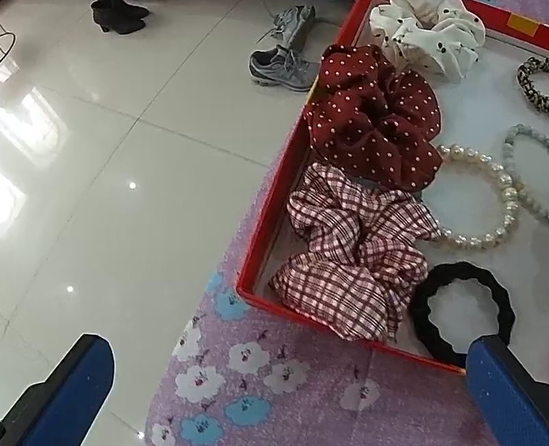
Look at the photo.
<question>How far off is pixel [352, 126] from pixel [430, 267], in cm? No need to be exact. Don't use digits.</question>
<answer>Nine centimetres.</answer>
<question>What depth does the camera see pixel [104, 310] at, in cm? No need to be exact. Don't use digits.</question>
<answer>One hundred ten centimetres.</answer>
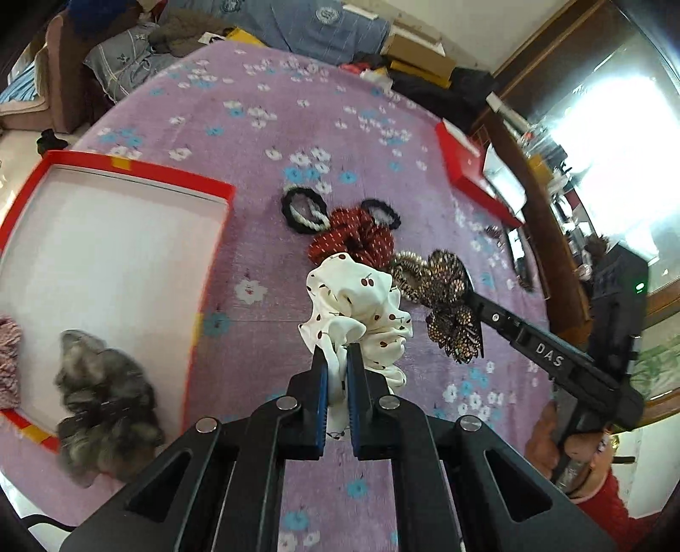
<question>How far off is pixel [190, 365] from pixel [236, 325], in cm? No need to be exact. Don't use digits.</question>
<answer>Six centimetres.</answer>
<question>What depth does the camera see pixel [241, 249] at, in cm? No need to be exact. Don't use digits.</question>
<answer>Twenty-three centimetres.</answer>
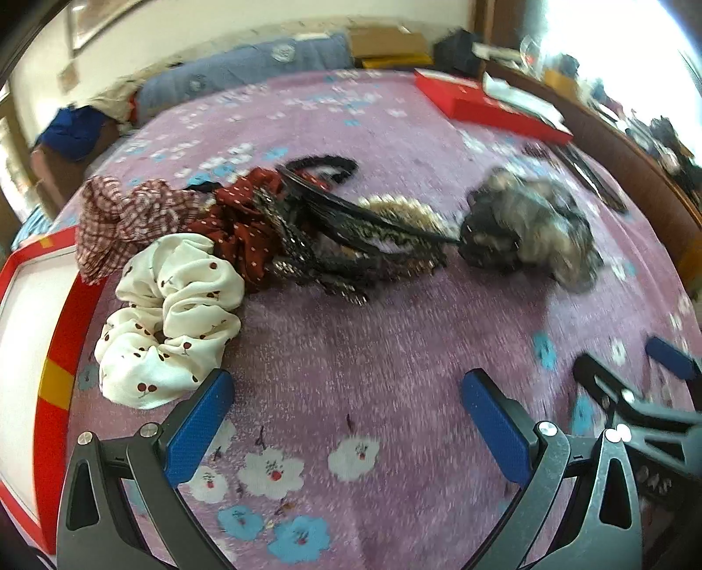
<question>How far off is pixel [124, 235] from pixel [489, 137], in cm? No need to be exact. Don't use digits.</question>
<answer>Thirty-nine centimetres.</answer>
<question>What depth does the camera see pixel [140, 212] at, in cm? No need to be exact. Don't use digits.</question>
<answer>Ten centimetres.</answer>
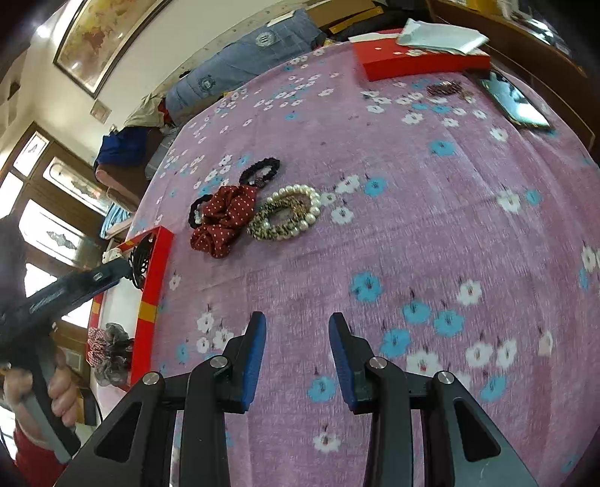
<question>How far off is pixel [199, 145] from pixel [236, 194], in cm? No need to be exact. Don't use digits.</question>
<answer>Thirty-two centimetres.</answer>
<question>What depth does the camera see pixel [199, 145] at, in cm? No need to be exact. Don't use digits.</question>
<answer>Forty-six centimetres.</answer>
